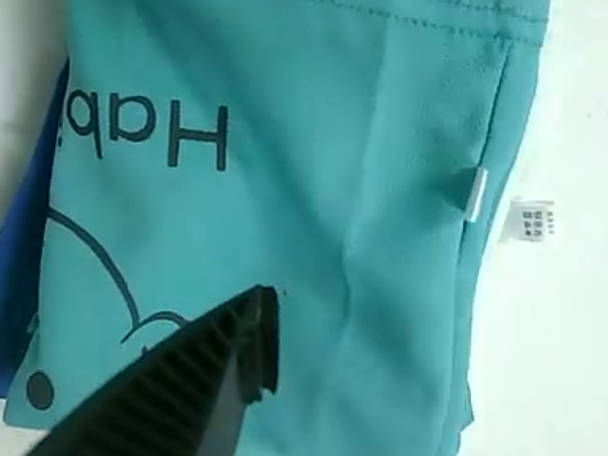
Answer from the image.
Compute the depth of the folded teal shirt at (x=325, y=156) in camera coordinates. Use m. Answer: Relative to the camera, the folded teal shirt at (x=325, y=156) sits at a depth of 0.197 m.
Please tell me the depth of point (x=219, y=38) as seen from the camera. Use m. Answer: Relative to the camera, point (x=219, y=38) sits at a depth of 0.191 m.
Say which is nearer to the lens: the folded blue shirt at (x=2, y=316) or point (x=282, y=33). Answer: Checking the folded blue shirt at (x=2, y=316) against point (x=282, y=33), the one with less depth is point (x=282, y=33).
How far does the camera sit from point (x=533, y=358), in m? Answer: From where the picture was taken, point (x=533, y=358) is about 0.293 m away.
distance camera point (x=284, y=406)
Use m. Answer: The z-distance from the camera to point (x=284, y=406) is 0.218 m.
